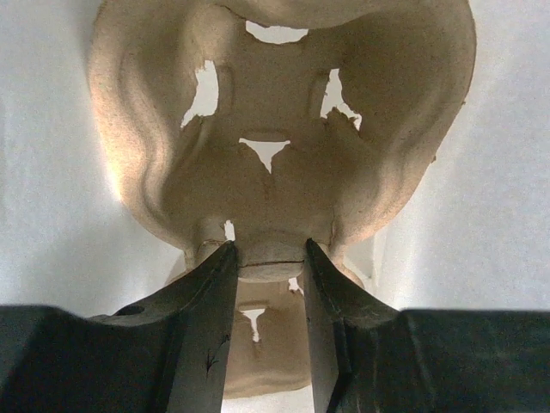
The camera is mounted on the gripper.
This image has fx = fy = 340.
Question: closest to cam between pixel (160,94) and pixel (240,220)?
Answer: Should be pixel (160,94).

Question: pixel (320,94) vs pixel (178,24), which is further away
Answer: Pixel (320,94) is further.

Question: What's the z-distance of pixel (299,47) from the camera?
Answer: 11.7 centimeters.

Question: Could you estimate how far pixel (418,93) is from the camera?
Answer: Roughly 10.7 centimeters from the viewpoint.

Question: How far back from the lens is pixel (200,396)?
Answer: It's roughly 8.4 centimeters from the lens.

